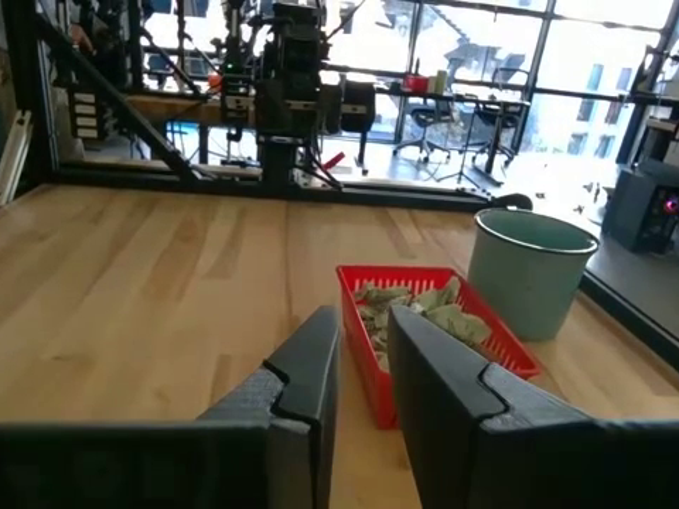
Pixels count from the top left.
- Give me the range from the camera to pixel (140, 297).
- 42.7 cm
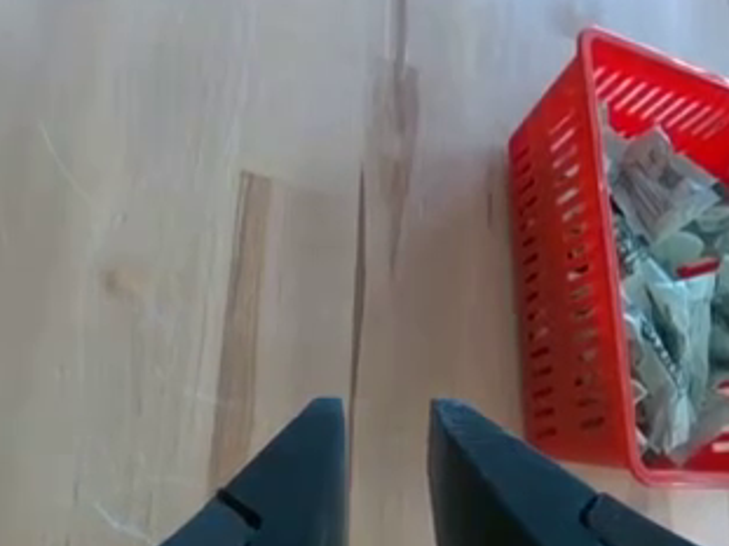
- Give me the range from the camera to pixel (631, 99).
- 29.5 cm
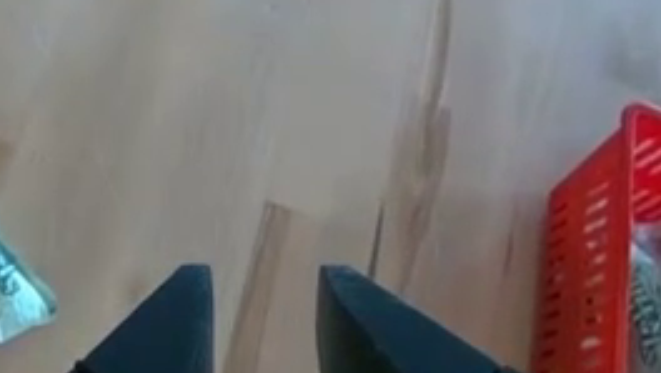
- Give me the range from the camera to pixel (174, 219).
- 27.3 cm
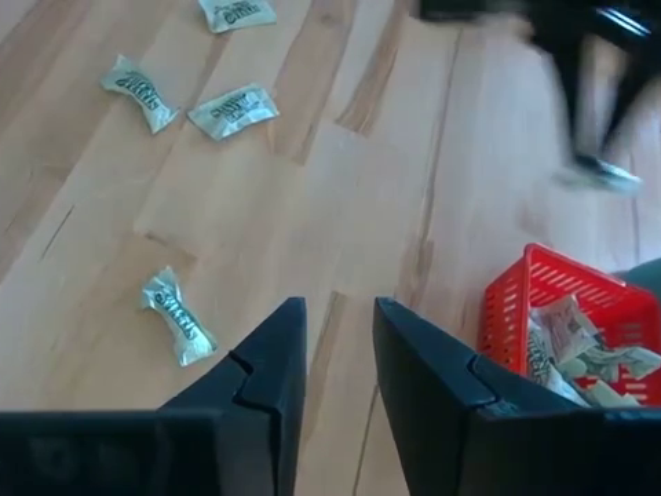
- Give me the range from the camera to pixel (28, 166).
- 25.1 cm
